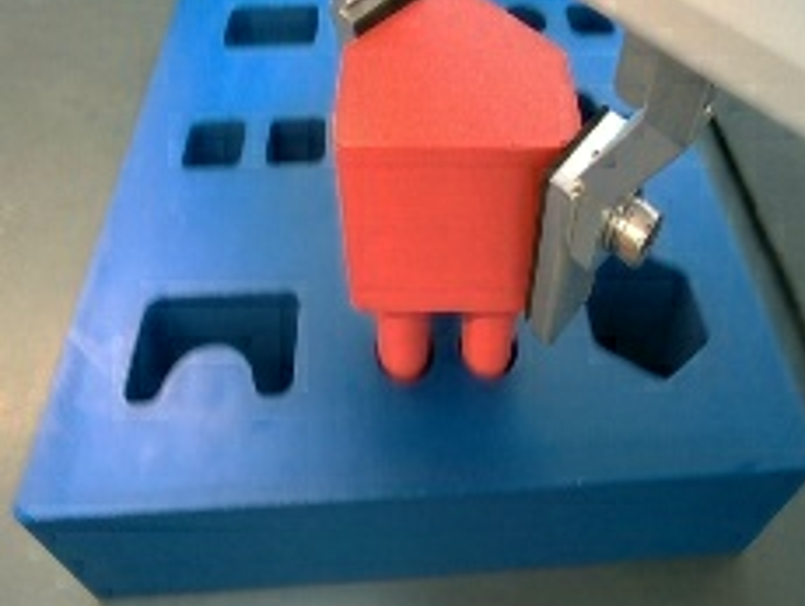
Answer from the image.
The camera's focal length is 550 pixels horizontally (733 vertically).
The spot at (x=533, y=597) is 0 centimetres above the work surface.
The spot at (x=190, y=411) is 5 centimetres above the work surface.
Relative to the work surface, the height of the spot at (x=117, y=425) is 5 centimetres.
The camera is 19 centimetres above the work surface.
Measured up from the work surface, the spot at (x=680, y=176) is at 5 centimetres.
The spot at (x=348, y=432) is 5 centimetres above the work surface.
